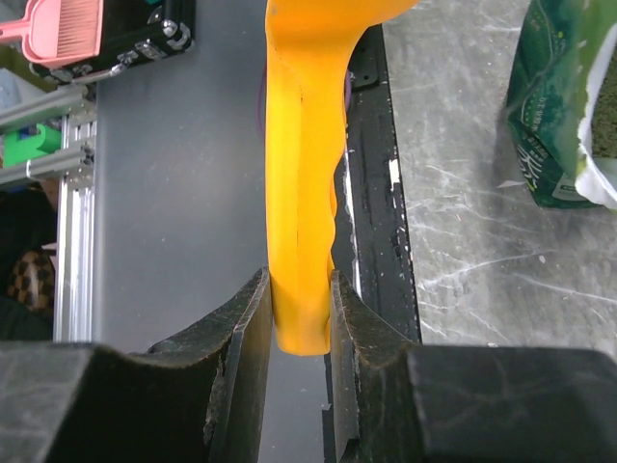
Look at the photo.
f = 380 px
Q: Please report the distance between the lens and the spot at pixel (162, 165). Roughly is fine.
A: Roughly 59 centimeters from the viewpoint.
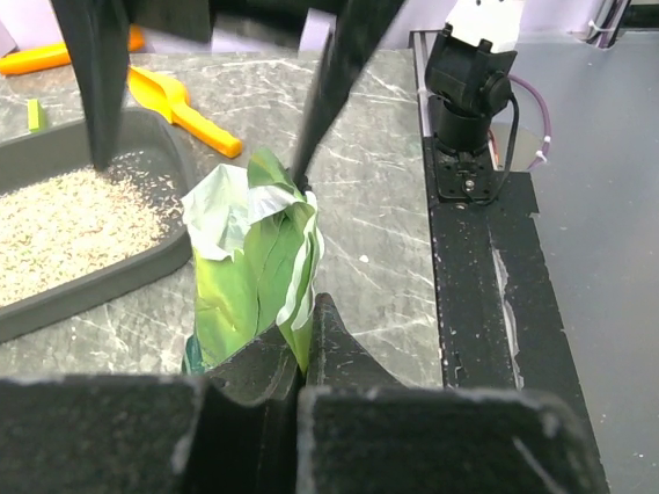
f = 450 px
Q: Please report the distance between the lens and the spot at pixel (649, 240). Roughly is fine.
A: Roughly 48 centimeters from the viewpoint.
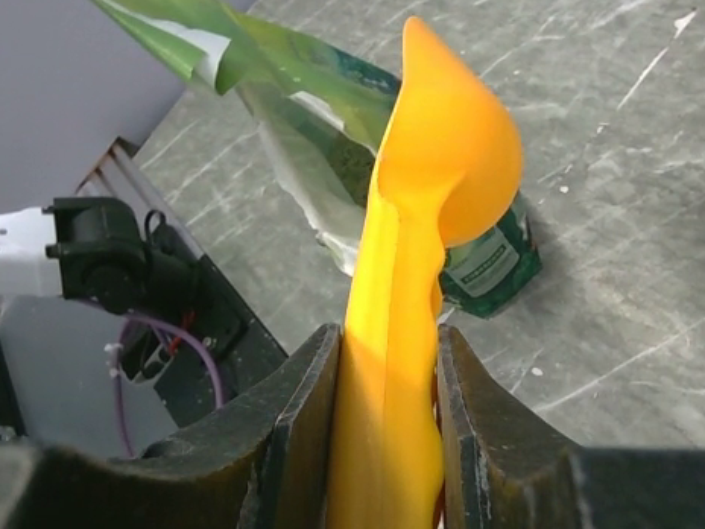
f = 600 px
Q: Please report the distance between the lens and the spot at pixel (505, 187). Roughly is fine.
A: Roughly 18 centimeters from the viewpoint.
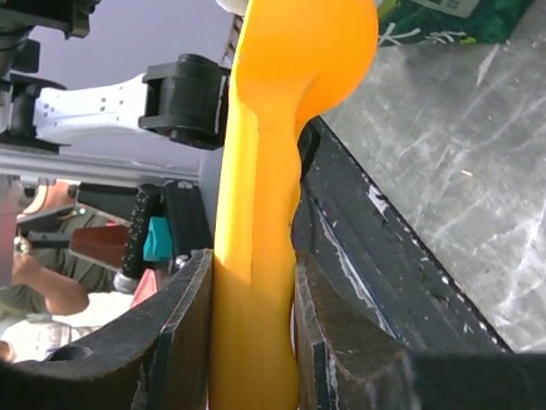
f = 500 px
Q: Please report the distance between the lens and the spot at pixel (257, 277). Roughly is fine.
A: Roughly 12 centimeters from the viewpoint.
